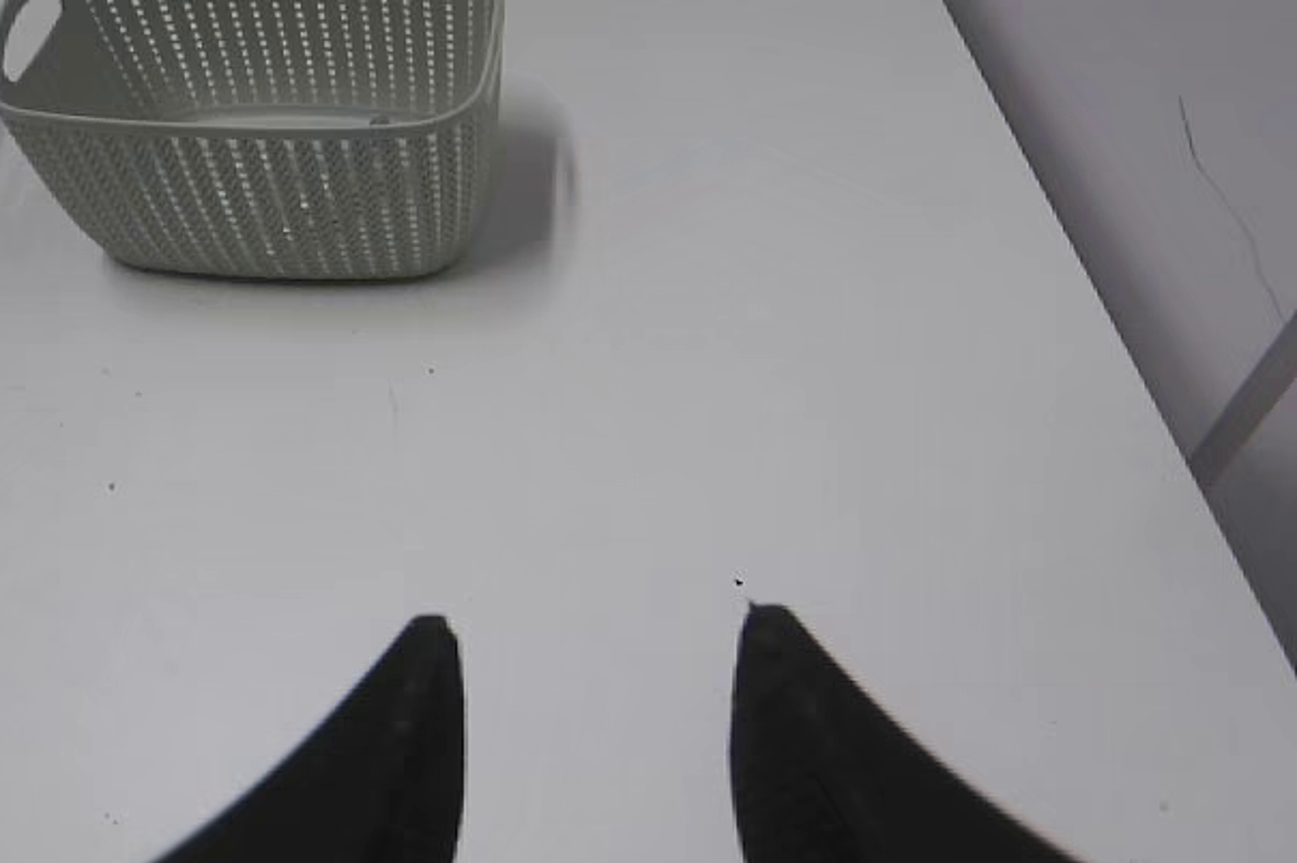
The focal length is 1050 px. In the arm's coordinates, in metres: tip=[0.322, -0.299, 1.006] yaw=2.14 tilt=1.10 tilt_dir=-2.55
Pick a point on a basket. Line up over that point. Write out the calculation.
Basket: pixel (248, 129)
Going straight down, the gripper lands: below the image
Gap right in the image: about -0.133 m
Gap up in the image: about 0.300 m
Image right, in the arm's axes = (cos(yaw), sin(yaw)) = (cos(2.14), sin(2.14)) = (-0.539, 0.842)
Image up, in the arm's axes = (-sin(yaw), cos(yaw)) = (-0.842, -0.539)
Move = gap right * image right + gap up * image up = -0.133 * (-0.539, 0.842) + 0.300 * (-0.842, -0.539) = (-0.181, -0.274) m
New position = tip + move = (0.322, -0.299) + (-0.181, -0.274) = (0.141, -0.573) m
Length of the move = sqrt((-0.181)^2 + (-0.274)^2) = 0.328 m
Lined up before moving (within 0.02 m)? 0.328 >= 0.02, so no
